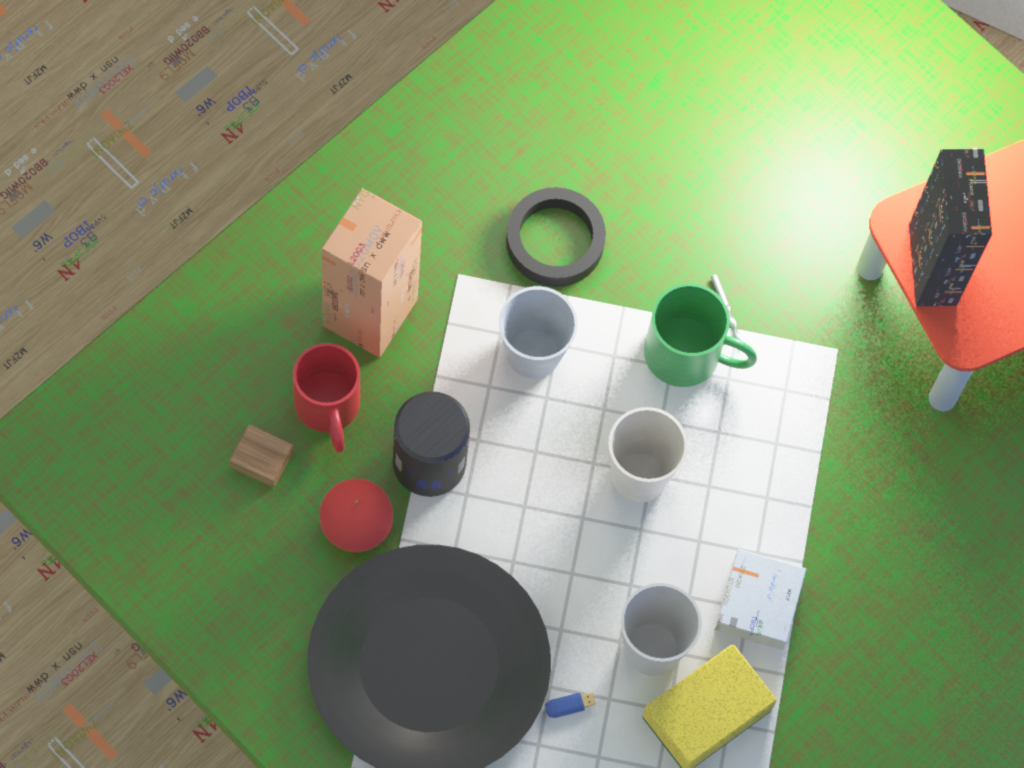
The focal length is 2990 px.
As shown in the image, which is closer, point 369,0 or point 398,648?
point 398,648

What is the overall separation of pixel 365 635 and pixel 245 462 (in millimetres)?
212

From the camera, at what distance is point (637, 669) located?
2934 mm

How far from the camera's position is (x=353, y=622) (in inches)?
115.55

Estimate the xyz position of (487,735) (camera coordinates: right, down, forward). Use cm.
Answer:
(-2.4, 34.0, 289.9)

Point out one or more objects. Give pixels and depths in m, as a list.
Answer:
- can (430, 443): 2.899 m

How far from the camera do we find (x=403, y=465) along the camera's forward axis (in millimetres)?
2938

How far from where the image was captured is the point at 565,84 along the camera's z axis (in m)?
3.171

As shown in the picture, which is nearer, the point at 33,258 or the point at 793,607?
the point at 793,607

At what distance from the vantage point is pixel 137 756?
359.6 cm

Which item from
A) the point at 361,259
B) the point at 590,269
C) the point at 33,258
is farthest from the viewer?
the point at 33,258

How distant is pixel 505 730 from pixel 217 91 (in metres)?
1.303

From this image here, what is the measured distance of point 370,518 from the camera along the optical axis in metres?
2.920

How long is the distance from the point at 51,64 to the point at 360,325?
1.089 metres

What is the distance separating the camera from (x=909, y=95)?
10.457ft

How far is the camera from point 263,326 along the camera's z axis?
3.054 meters

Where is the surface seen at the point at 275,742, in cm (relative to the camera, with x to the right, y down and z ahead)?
(-22.9, 34.7, 289.9)

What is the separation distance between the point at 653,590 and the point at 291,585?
36.1cm
